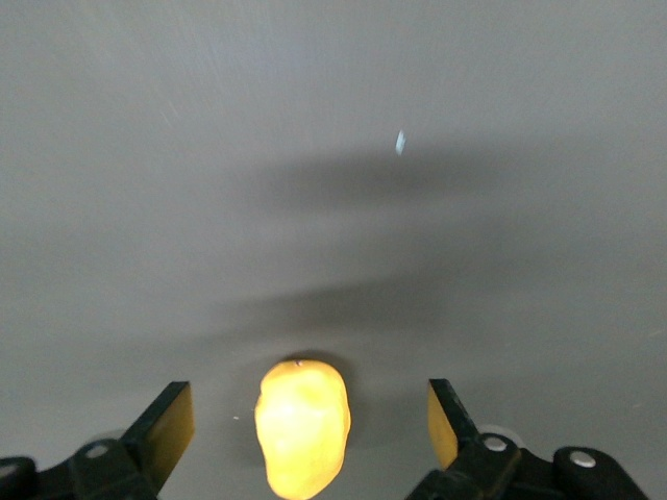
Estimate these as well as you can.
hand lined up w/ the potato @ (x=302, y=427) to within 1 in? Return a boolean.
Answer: false
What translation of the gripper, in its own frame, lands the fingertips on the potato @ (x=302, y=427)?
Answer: left 0.4 in, down 1.8 in, forward 2.8 in
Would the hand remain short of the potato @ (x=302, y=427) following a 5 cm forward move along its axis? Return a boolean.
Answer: true
